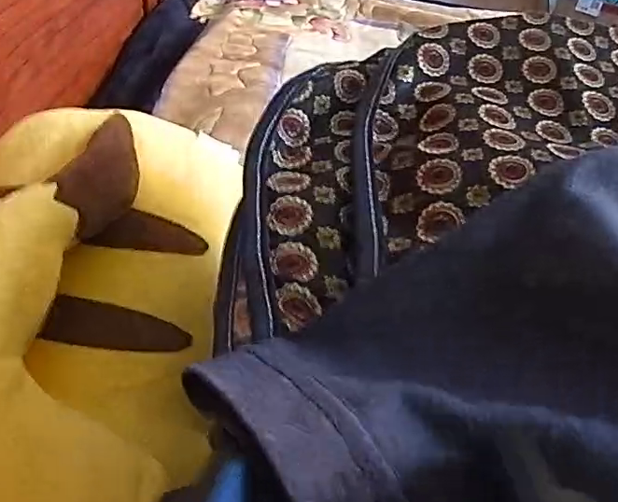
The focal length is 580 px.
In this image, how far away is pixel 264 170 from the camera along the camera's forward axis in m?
0.20

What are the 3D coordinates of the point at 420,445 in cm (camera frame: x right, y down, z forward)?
(2.2, 3.9, 10.9)

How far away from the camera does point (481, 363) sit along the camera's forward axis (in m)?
0.12

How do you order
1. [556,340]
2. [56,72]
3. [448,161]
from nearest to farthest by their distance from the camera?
[556,340]
[448,161]
[56,72]

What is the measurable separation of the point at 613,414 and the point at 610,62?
0.18m

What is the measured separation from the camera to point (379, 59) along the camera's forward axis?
233 millimetres

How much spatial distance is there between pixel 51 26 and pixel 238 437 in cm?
67.9

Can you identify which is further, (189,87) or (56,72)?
(189,87)

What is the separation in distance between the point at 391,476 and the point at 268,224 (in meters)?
0.09

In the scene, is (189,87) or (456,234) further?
(189,87)

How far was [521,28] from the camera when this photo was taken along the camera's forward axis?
0.768ft

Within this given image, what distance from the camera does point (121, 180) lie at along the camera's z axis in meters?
0.32

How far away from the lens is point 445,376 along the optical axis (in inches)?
4.83

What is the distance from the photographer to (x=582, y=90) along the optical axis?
0.680 ft

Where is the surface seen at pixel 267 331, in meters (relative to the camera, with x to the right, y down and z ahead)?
(-0.011, 0.021, 0.154)

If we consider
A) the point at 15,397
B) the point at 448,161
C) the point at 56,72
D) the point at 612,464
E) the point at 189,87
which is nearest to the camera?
the point at 612,464

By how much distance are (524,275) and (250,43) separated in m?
0.84

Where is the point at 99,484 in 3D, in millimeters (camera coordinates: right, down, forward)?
(-92, 97, 221)

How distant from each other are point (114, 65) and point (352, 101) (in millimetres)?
717

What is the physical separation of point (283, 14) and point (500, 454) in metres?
1.02

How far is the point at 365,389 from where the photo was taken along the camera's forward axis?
12.0 cm

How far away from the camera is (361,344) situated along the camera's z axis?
13.4 cm

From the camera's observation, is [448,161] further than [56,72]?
No
